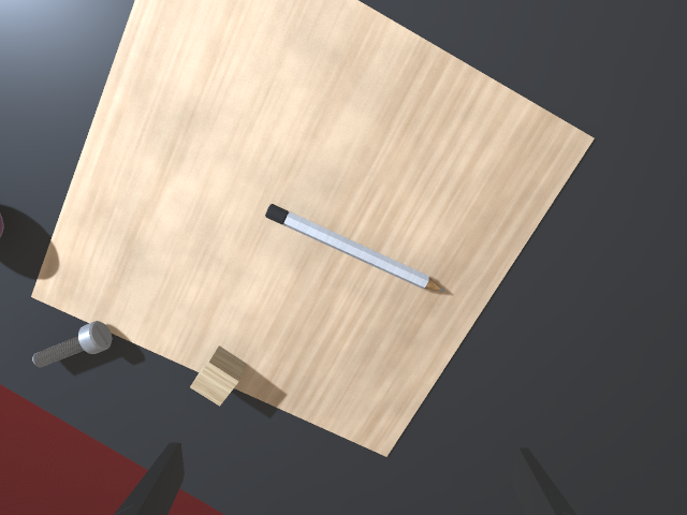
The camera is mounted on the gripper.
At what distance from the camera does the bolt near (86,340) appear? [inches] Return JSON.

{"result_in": 12.9}

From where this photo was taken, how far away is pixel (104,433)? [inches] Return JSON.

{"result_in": 14.9}

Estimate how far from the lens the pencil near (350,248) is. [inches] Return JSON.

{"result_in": 12.6}

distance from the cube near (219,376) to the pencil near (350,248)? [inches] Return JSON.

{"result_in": 5.3}

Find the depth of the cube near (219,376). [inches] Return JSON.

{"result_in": 13.0}

